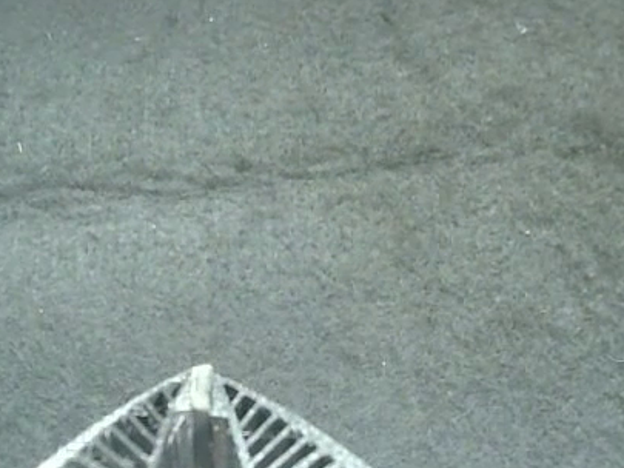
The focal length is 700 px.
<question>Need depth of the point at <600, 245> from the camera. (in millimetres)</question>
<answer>196</answer>
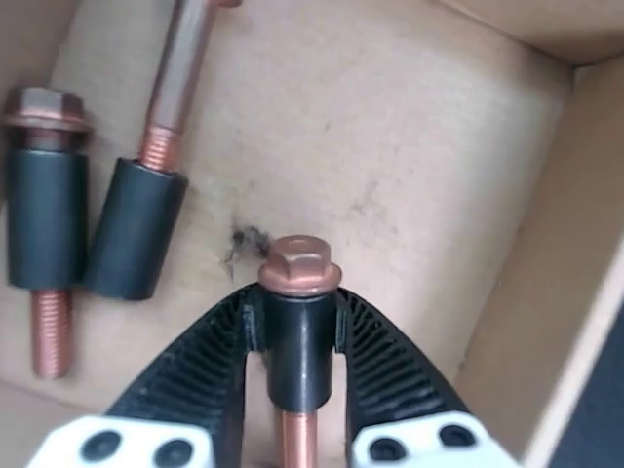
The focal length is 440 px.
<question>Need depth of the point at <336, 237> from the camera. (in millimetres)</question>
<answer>140</answer>
